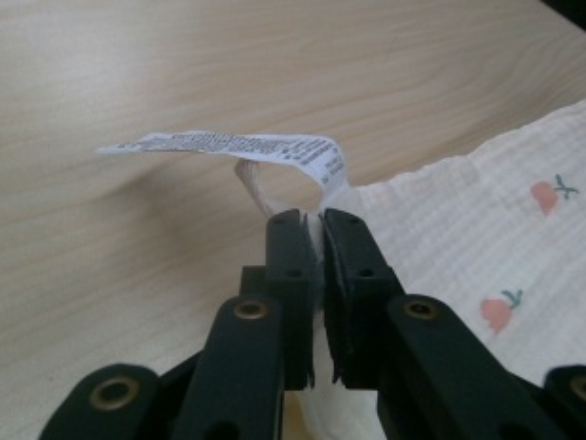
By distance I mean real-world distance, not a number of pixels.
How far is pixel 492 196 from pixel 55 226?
0.646 ft

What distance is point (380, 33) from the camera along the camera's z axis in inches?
12.16

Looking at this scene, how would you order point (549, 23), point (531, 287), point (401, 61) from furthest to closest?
point (549, 23) > point (401, 61) > point (531, 287)

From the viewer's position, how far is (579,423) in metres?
0.054

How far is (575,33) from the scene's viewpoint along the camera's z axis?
0.455 m

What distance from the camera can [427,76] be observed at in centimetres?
29.2

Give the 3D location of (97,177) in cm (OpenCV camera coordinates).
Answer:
(-7.8, -1.7, 15.9)

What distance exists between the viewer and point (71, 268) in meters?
0.136

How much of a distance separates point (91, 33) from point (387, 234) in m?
0.182

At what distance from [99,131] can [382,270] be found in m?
0.145

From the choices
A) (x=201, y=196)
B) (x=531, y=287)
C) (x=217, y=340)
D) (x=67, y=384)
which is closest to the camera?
(x=217, y=340)

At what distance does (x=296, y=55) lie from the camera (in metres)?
0.255

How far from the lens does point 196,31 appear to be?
0.779 ft

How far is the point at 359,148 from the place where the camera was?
0.222 metres

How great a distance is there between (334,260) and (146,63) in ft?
0.561

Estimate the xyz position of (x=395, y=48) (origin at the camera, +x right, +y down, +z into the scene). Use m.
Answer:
(0.075, -0.126, 0.303)

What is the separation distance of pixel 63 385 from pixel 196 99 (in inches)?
5.56

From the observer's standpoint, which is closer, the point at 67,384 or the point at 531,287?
the point at 67,384

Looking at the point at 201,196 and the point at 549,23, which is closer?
the point at 201,196

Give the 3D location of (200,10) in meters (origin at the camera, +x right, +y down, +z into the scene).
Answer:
(-0.058, -0.131, 0.252)

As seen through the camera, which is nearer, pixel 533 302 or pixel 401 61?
pixel 533 302

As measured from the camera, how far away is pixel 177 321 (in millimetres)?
138

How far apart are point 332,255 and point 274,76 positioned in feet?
0.564
